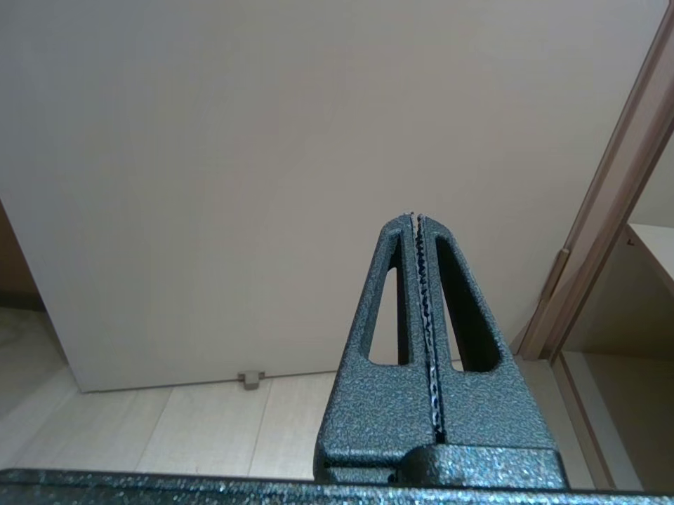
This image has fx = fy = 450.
[request] does the spot at (x=206, y=368) sit closer to the lens than the spot at (x=471, y=160) does
[reply] no
[request] Quick one: depth of the small doorstop located at (x=249, y=379)?
[reply] about 902 mm
[request] Which is nearer in depth, the spot at (x=208, y=236) or the spot at (x=66, y=367)?
[reply] the spot at (x=208, y=236)
[request] Estimate how far from the lens the spot at (x=568, y=160) is.
[reply] about 680 mm
[request] how far away is the small doorstop located at (x=249, y=379) from the spot at (x=206, y=368)
[reply] about 85 mm
